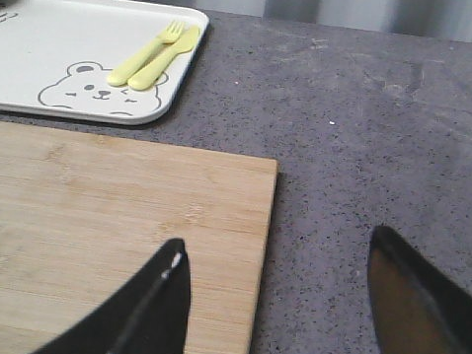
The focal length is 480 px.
- Along the gripper's forward direction, how far do the fingertips have left to the wooden cutting board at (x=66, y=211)? A rough figure will do. Write numbers in words.
- Twenty centimetres
- Determine whether the wooden cutting board is positioned to the right of the gripper in the frame.
- Nope
